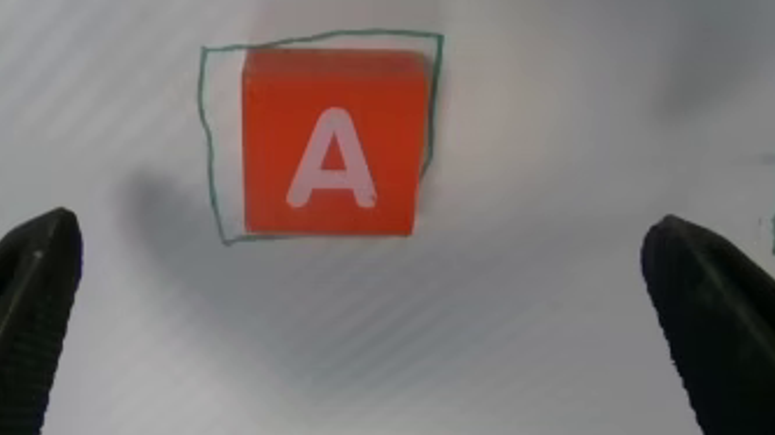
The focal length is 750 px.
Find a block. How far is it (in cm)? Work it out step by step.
Pixel: (326, 140)
Opposite edges: (336, 50), (336, 233)
Apparent size = 233 - 50 = 183 px
True size ≈ 3.1 cm
Depth = focal length · true size / apparent size = 750 · 3.1 / 183 = 12.7 cm
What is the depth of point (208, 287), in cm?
15.7
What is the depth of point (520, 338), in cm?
16.3
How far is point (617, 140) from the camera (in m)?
0.139
